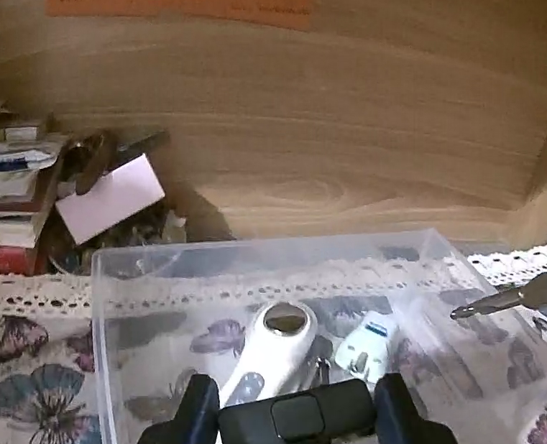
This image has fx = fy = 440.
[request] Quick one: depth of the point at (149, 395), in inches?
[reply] 9.9 in
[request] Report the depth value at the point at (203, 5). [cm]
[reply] 30.3 cm
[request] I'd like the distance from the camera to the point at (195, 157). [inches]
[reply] 14.5 in
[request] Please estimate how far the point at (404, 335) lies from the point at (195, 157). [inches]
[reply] 8.9 in
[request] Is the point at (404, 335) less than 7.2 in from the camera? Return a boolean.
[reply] false
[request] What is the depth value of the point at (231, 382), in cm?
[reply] 24.5 cm
